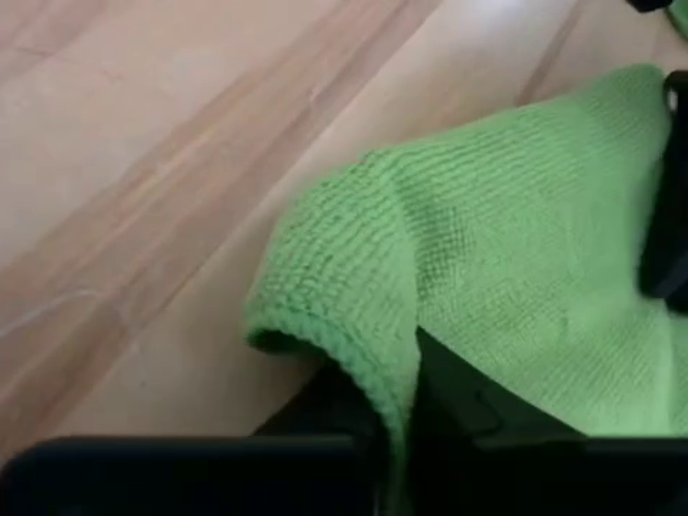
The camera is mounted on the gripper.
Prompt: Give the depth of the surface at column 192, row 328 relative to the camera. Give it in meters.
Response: approximately 0.078 meters

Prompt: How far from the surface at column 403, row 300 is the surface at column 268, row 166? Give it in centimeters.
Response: approximately 3.7 centimeters

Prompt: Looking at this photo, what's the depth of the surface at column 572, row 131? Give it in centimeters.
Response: approximately 14.6 centimeters

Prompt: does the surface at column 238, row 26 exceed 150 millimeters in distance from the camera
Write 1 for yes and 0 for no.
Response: 0

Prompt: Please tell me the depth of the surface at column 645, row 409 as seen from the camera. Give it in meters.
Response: approximately 0.139 meters

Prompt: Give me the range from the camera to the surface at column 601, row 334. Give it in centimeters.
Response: approximately 14.1 centimeters

